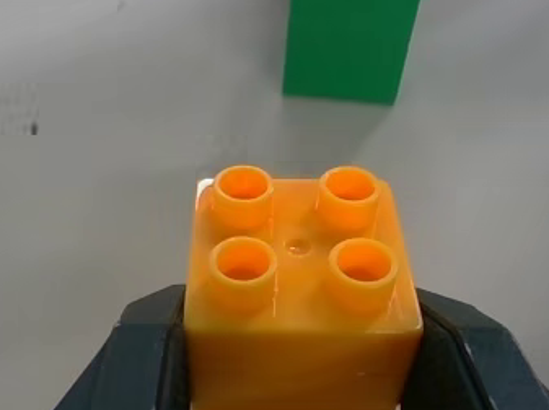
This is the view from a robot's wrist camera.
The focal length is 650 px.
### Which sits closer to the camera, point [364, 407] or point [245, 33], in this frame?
point [364, 407]

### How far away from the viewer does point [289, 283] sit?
approximately 87 mm

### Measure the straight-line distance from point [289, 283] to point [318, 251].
approximately 8 mm

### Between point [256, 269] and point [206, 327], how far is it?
approximately 11 mm

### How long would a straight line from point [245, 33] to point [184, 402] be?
approximately 152 mm

